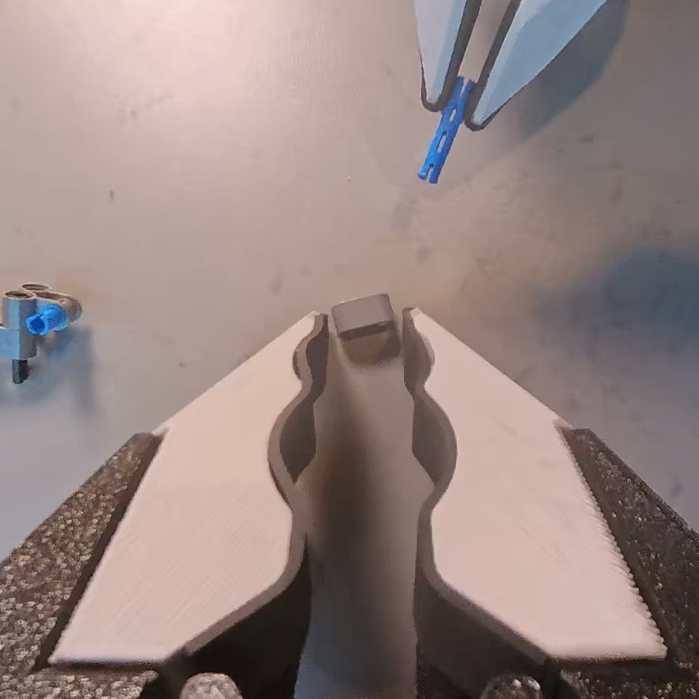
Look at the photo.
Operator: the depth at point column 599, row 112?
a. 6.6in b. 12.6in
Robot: a. 6.6in
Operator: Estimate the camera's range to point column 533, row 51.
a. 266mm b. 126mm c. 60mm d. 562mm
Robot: b. 126mm
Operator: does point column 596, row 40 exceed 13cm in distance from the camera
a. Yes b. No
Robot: a. Yes
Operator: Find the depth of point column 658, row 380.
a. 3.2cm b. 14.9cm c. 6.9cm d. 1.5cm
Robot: b. 14.9cm
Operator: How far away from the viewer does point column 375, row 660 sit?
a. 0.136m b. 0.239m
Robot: a. 0.136m
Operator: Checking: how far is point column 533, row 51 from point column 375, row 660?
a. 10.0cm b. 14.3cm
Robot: b. 14.3cm
